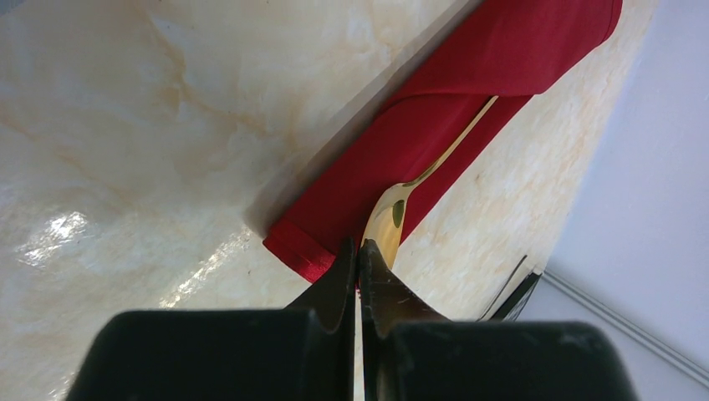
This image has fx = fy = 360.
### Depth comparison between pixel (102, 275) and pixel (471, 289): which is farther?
Pixel (471, 289)

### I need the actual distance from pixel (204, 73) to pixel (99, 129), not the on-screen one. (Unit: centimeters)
3.2 centimeters

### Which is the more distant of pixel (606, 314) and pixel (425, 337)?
Pixel (606, 314)

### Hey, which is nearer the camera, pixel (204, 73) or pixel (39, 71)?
Pixel (39, 71)

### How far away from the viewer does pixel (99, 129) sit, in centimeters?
9.5 centimeters

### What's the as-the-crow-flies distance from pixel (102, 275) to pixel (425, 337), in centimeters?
12.5 centimeters

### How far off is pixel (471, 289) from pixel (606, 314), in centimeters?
75.2 centimeters

